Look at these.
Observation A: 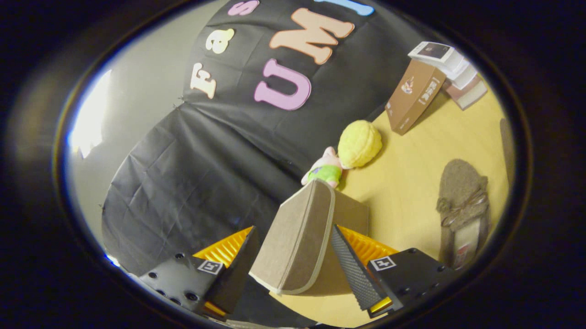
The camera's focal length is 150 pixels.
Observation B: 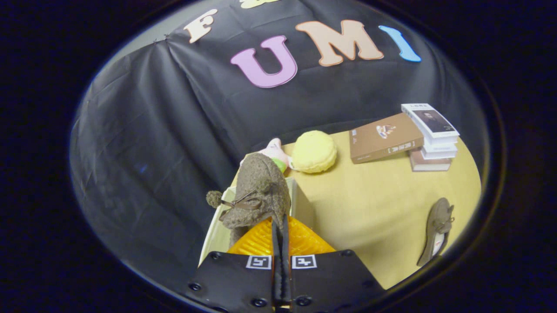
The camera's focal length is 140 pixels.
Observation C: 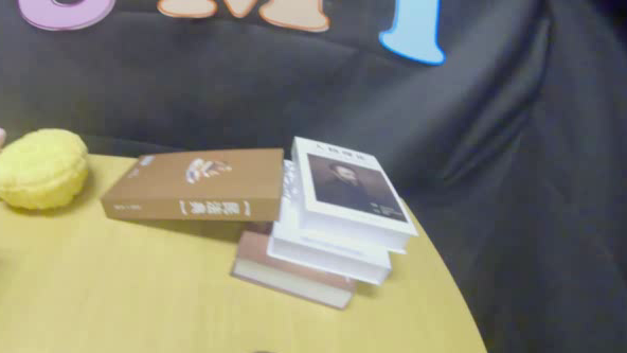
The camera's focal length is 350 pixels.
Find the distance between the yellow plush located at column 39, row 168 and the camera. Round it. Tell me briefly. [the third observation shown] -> 0.39 metres, roughly.
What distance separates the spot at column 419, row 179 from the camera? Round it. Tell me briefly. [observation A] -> About 0.16 metres.
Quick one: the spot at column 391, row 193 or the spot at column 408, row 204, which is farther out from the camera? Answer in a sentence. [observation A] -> That's the spot at column 391, row 193.
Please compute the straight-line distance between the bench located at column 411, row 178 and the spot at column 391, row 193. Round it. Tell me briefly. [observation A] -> Around 0.04 metres, point to point.
